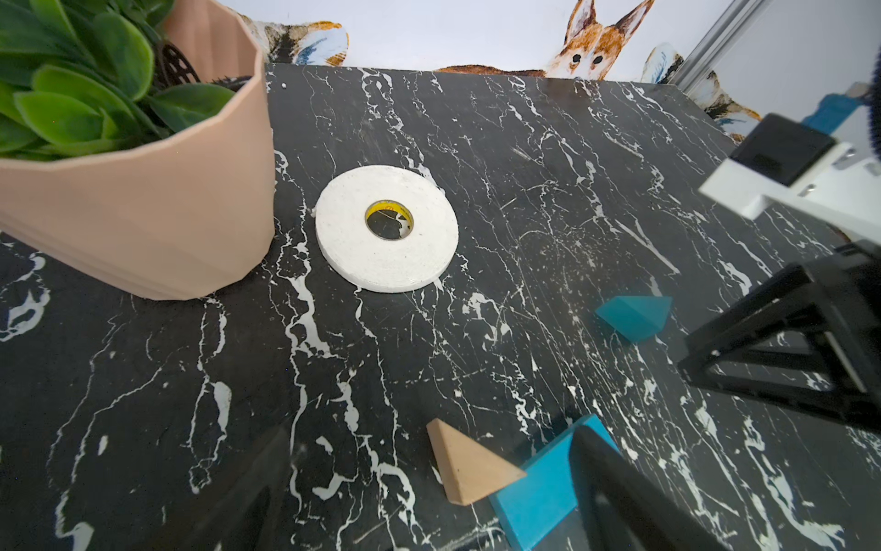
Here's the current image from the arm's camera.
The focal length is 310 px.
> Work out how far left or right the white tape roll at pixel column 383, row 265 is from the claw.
37 mm left
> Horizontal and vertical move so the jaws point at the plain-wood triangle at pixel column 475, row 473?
24 mm right / 77 mm down
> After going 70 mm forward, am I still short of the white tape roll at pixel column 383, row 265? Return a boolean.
True
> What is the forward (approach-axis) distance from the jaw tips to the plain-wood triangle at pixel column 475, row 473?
About 38 mm
